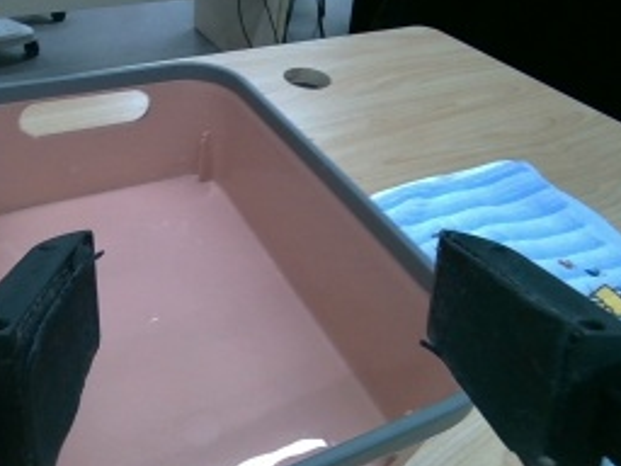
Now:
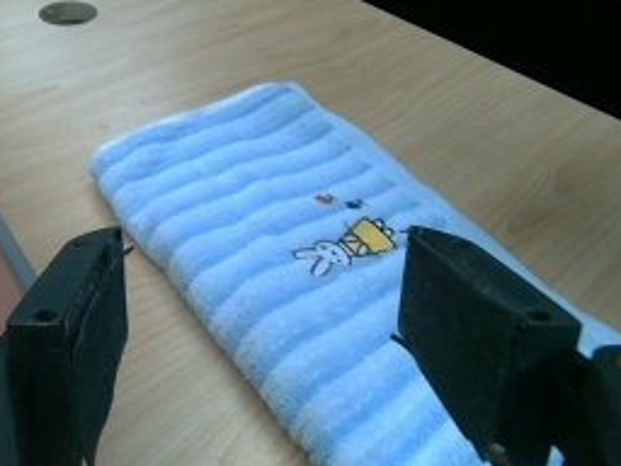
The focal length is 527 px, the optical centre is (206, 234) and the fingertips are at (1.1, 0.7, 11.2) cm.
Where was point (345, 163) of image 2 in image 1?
[580, 237]
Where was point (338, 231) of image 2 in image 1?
[583, 293]
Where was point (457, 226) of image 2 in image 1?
out of view
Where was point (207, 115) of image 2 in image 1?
[454, 180]
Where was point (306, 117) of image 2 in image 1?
[541, 194]
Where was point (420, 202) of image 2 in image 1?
out of view
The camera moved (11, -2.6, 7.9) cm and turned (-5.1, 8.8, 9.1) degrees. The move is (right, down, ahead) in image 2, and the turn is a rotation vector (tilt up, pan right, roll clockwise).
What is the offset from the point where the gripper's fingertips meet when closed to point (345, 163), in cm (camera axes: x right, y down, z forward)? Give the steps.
Match in image 1: (580, 237)
Lens distortion: small
With the camera's turn undone = (580, 237) rotated by (5.1, -8.8, -9.1) degrees = (465, 143)
Shift in x = 465 − 345 = 120 px
Pixels from centre = 465 − 206 = 259 px
Depth = (focal length × move right − pixels from centre × move ahead) ÷ shift = (527 × 11 − 259 × 7.9) ÷ 120 = (5797 − 2046.1) ÷ 120 = 3750.9 ÷ 120 = 31.3 cm
Right of the camera = (x − centre x) × depth ÷ focal length = (345 − 206) × 31.3 ÷ 527 = 8.3 cm
Down from the camera = (y − centre y) × depth ÷ focal length = (163 − 234) × 31.3 ÷ 527 = -4.2 cm
Offset = (right, down, depth) − fingertips = (8.3, -4.2, 31.3) − (1.1, 0.7, 11.2) = (7.2, -4.9, 20.1) cm
Would closing now pinch that exact spot? no
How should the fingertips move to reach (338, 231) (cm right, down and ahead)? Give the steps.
Match in image 1: (583, 293)
Lens distortion: small
With the camera's turn undone = (583, 293) rotated by (5.1, -8.8, -9.1) degrees = (472, 194)
Shift in x = 472 − 338 = 134 px
Pixels from centre = 472 − 206 = 266 px
Depth = (focal length × move right − pixels from centre × move ahead) ÷ shift = (527 × 11 − 266 × 7.9) ÷ 134 = (5797 − 2101.4) ÷ 134 = 3695.6 ÷ 134 = 27.6 cm
Right of the camera = (x − centre x) × depth ÷ focal length = (338 − 206) × 27.6 ÷ 527 = 6.9 cm
Down from the camera = (y − centre y) × depth ÷ focal length = (231 − 234) × 27.6 ÷ 527 = -0.2 cm
Offset = (right, down, depth) − fingertips = (6.9, -0.2, 27.6) − (1.1, 0.7, 11.2) = (5.8, -0.9, 16.4) cm
Would closing now pinch that exact spot? no
